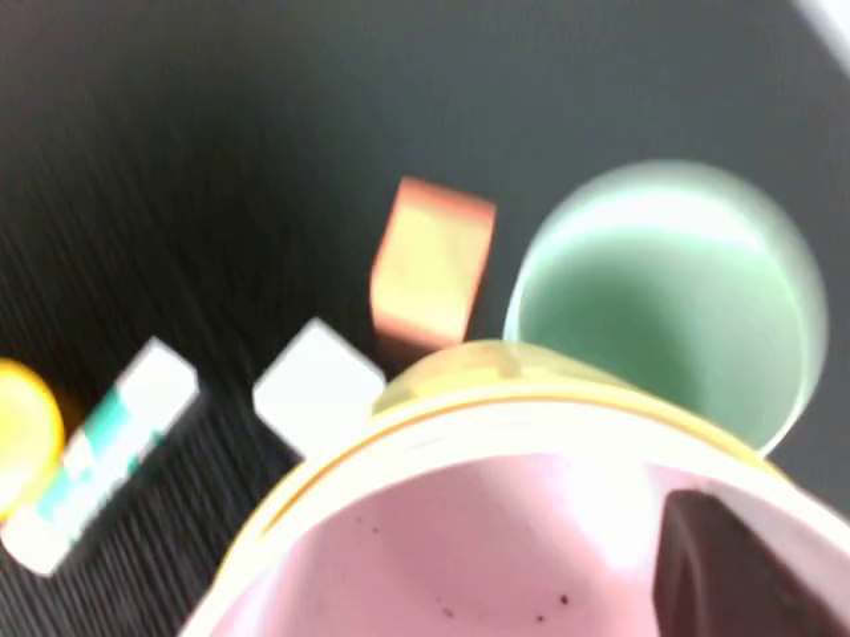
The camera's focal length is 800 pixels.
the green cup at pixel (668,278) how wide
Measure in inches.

It's about 4.7 in across.

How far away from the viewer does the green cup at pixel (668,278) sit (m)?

Roughly 0.326 m.

